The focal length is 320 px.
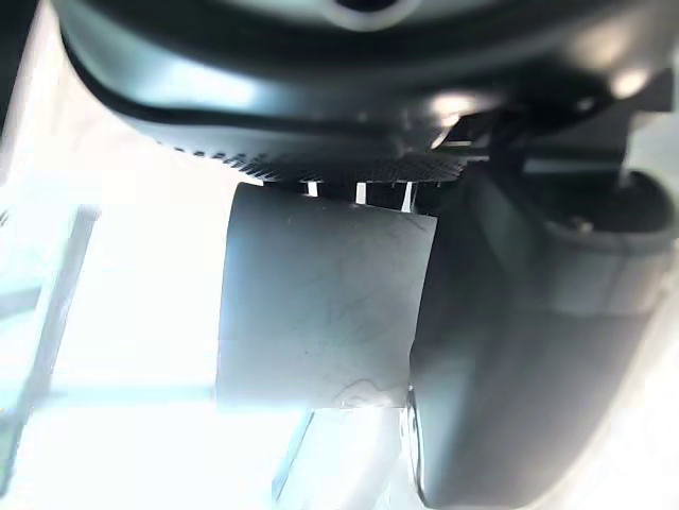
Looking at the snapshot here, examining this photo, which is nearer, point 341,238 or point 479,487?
point 479,487

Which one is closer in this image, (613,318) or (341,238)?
(613,318)

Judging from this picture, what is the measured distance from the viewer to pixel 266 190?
0.283 ft

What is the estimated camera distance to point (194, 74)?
0.138 ft

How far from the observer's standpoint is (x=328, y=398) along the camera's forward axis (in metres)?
0.083

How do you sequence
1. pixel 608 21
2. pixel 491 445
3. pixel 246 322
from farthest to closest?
1. pixel 246 322
2. pixel 491 445
3. pixel 608 21

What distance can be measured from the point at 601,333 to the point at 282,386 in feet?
0.228

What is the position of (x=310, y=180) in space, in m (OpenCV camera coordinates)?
(-0.012, -0.025, 0.086)

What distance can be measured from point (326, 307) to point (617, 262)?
59 mm

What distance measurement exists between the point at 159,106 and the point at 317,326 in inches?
2.18

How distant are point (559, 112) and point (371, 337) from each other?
5.9cm

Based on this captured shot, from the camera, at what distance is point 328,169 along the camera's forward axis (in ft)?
0.237

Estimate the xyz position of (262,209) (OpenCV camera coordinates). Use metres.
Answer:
(-0.024, -0.016, 0.083)

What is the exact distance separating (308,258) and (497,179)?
51mm

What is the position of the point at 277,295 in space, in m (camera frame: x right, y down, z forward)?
(-0.019, 0.006, 0.081)

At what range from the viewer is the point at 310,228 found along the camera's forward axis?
0.083 meters

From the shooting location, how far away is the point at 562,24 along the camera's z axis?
35 millimetres

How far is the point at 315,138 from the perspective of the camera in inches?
2.03

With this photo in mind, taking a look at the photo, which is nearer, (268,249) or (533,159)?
(533,159)

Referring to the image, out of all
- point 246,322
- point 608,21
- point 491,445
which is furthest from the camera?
point 246,322

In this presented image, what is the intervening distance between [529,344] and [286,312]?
55 mm

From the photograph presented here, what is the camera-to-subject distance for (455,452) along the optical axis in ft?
0.199

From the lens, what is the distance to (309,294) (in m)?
0.082
